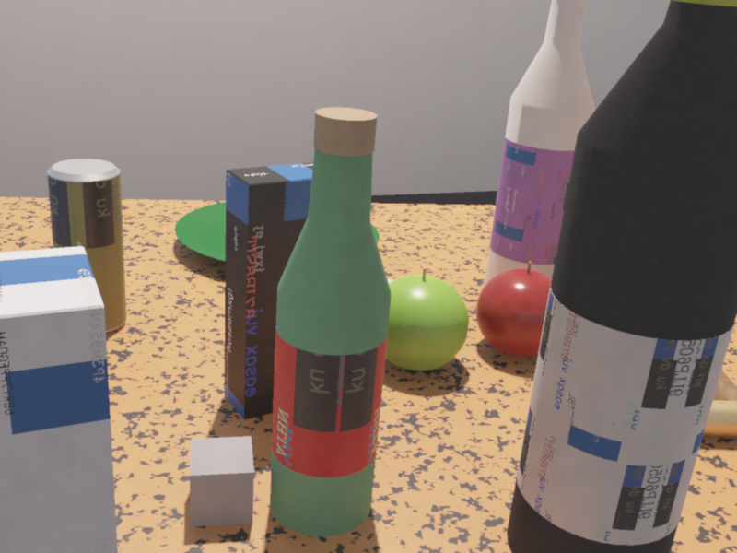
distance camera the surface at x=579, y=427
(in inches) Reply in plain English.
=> The surface at x=579, y=427 has a depth from the camera of 15.3 inches.
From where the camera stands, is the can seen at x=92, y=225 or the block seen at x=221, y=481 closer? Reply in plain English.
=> Of the can seen at x=92, y=225 and the block seen at x=221, y=481, the lower depth value goes to the block.
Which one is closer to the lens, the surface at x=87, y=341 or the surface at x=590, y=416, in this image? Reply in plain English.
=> Between the surface at x=87, y=341 and the surface at x=590, y=416, the one more in the foreground is the surface at x=87, y=341.
